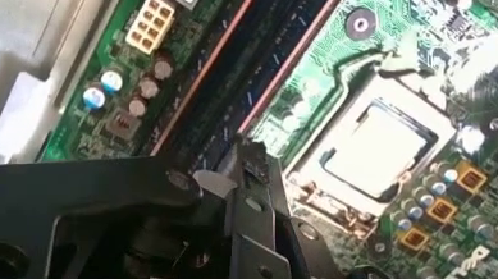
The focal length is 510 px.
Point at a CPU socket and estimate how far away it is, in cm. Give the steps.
Location: (371, 151)
Edges: (327, 196), (422, 95)
Size in pixels = sqrt((422 - 327)^2 + (196 - 95)^2) = 139 px
Actual size: about 5.7 cm
Distance from the camera = focal length * actual size / size in pixels = 510 * 5.7 / 139 = 20.9 cm
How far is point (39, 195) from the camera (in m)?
0.085
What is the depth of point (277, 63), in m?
0.173
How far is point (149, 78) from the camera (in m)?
0.187
